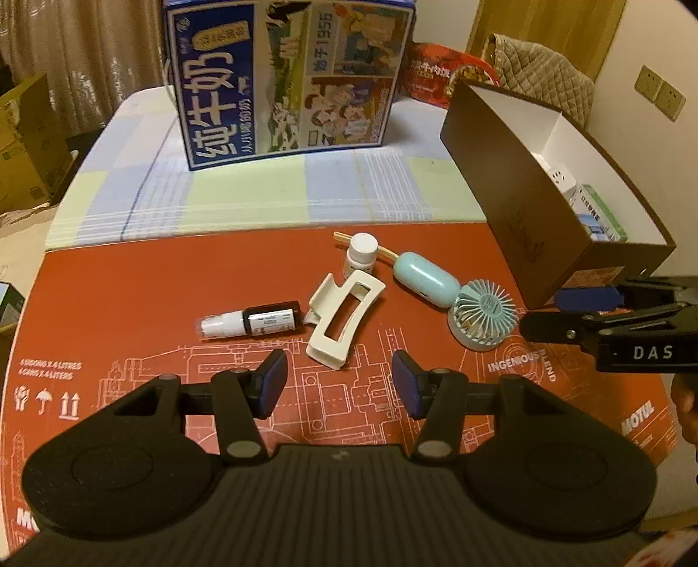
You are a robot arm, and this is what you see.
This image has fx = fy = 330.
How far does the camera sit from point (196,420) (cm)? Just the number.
22
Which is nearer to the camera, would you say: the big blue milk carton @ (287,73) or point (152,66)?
big blue milk carton @ (287,73)
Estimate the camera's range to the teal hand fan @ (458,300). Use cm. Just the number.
28
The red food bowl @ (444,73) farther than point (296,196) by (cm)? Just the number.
16
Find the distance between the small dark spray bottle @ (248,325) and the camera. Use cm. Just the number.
25
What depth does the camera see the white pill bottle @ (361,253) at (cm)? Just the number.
28
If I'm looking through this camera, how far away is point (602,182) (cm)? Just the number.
39
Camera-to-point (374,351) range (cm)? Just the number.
27
